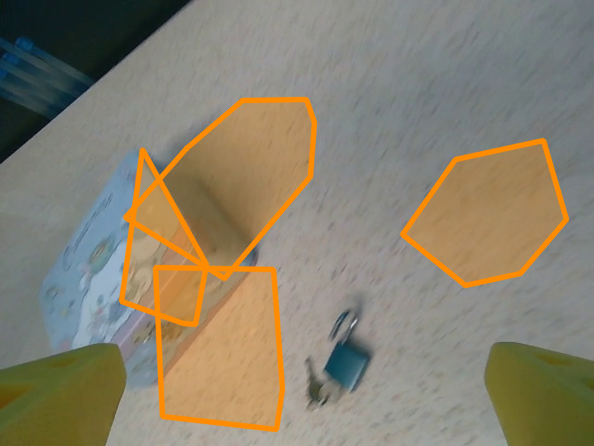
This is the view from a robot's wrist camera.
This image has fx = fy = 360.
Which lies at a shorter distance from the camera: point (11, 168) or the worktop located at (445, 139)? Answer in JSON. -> {"estimate": "worktop located at (445, 139)"}
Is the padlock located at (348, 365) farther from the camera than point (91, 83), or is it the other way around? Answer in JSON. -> {"estimate": "point (91, 83)"}
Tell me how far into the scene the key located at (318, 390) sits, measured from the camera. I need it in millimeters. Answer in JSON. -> {"estimate_mm": 252}
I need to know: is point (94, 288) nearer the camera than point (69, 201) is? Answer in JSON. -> {"estimate": true}
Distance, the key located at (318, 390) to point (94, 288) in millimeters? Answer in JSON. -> {"estimate_mm": 193}
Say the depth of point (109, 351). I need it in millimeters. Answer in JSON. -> {"estimate_mm": 89}
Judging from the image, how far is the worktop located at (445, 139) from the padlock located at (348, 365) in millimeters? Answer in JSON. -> {"estimate_mm": 163}
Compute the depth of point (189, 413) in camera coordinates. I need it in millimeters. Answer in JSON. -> {"estimate_mm": 307}
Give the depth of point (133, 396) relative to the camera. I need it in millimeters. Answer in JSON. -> {"estimate_mm": 348}
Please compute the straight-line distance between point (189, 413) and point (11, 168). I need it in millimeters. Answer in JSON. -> {"estimate_mm": 599}
